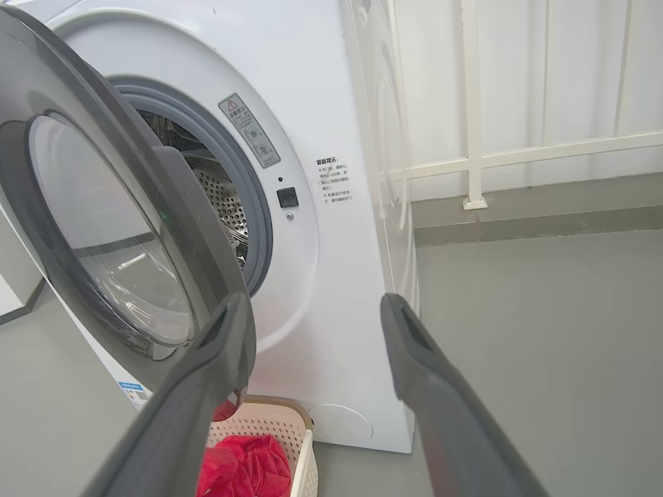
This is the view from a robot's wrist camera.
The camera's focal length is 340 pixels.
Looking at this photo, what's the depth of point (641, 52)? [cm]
82.1
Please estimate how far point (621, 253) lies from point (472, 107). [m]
0.513
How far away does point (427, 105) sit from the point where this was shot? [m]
0.951
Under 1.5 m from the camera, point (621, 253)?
Yep.
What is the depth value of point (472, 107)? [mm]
907
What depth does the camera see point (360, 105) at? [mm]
312
